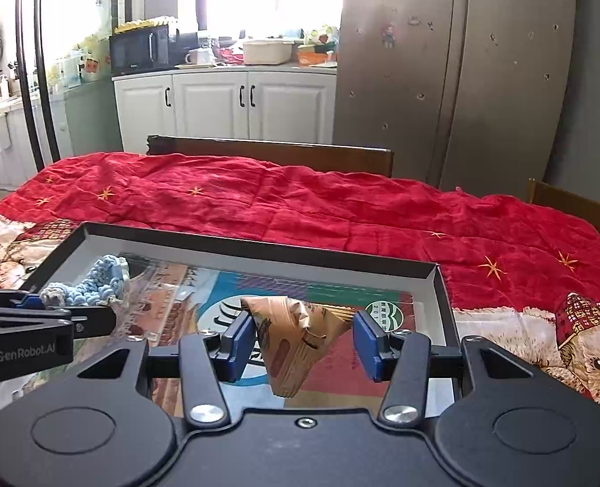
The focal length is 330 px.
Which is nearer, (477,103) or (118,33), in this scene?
(477,103)

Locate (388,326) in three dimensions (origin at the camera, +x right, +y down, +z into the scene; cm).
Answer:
(6.3, 6.0, 22.7)

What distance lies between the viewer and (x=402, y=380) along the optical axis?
0.223ft

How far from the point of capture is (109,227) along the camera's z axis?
269 millimetres

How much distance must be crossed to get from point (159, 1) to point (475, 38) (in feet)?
6.298

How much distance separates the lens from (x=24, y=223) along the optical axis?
33.6 cm

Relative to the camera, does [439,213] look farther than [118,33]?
No

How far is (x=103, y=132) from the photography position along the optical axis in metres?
1.812

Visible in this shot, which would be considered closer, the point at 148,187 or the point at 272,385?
the point at 272,385

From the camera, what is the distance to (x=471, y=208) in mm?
376

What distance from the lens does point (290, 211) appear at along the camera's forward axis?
0.360m

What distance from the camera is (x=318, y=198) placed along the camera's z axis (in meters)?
0.386

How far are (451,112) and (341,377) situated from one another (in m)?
1.157

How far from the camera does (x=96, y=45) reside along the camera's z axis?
1482 mm

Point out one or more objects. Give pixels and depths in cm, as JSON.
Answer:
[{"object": "brown packet", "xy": [299, 335], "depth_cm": 12.8}]

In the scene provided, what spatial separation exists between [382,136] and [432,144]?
192 millimetres

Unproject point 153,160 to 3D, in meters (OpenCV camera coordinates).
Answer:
(-0.227, -0.127, 0.467)

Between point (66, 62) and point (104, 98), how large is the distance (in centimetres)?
38.7
